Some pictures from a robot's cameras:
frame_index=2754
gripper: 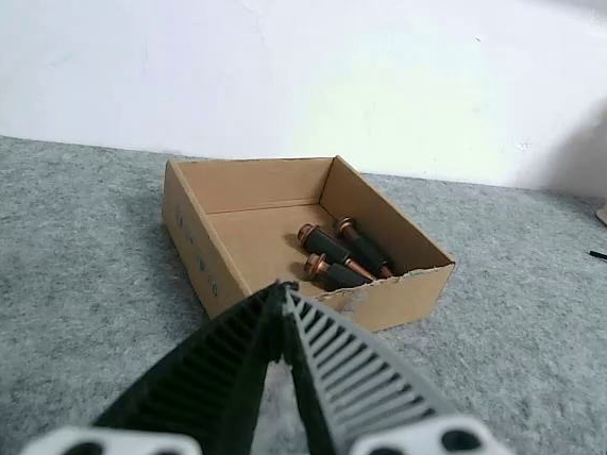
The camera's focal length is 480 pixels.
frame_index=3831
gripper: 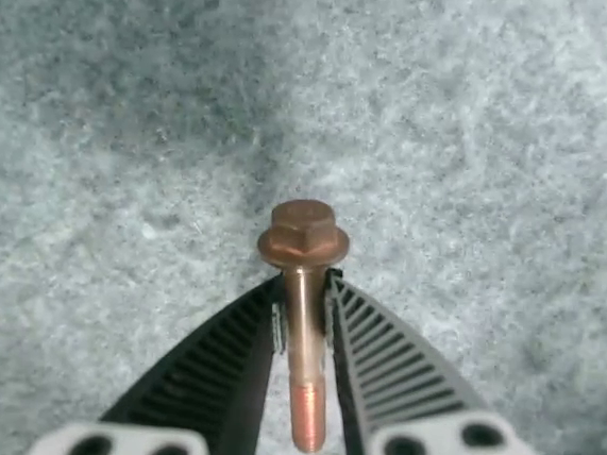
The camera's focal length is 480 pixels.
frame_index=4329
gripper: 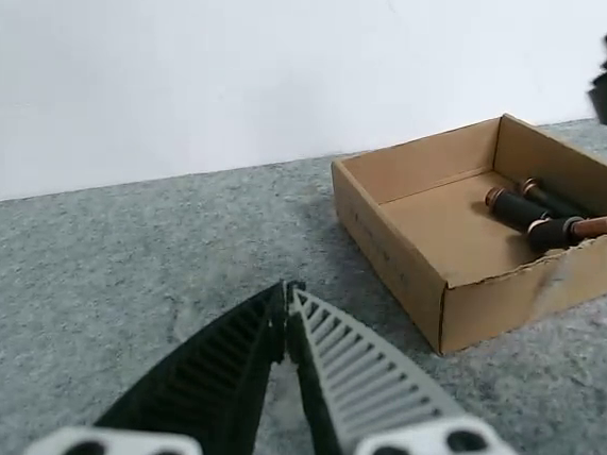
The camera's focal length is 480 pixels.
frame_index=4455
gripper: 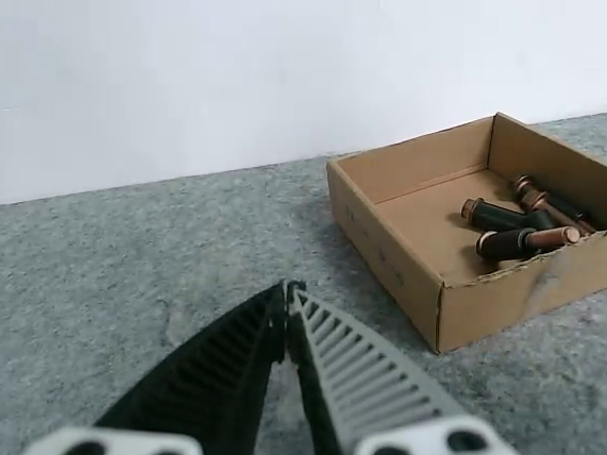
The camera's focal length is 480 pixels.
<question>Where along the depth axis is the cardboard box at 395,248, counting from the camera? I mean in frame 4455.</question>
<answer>roughly 10.2 in</answer>
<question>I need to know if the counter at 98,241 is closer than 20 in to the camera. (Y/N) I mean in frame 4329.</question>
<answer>Y</answer>
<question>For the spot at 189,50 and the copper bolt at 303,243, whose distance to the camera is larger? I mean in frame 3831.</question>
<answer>the spot at 189,50</answer>
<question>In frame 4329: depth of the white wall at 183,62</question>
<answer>roughly 16.5 in</answer>
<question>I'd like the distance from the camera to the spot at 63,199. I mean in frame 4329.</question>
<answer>roughly 18.3 in</answer>
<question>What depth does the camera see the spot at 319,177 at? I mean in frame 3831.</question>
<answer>roughly 6.5 in</answer>
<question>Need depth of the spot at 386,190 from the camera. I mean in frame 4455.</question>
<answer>roughly 14.8 in</answer>
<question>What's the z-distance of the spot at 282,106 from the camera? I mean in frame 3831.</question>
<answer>roughly 6.4 in</answer>
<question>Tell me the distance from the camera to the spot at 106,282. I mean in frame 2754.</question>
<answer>roughly 11.7 in</answer>
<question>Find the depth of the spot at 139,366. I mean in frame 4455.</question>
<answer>roughly 11.0 in</answer>
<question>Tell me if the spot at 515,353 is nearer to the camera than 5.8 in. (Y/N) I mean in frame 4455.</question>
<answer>N</answer>
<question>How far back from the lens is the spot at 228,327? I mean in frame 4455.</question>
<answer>roughly 4.4 in</answer>
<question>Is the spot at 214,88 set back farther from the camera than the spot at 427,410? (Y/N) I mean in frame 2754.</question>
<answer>Y</answer>
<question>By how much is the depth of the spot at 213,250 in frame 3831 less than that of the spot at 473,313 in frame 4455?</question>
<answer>3.2 in</answer>
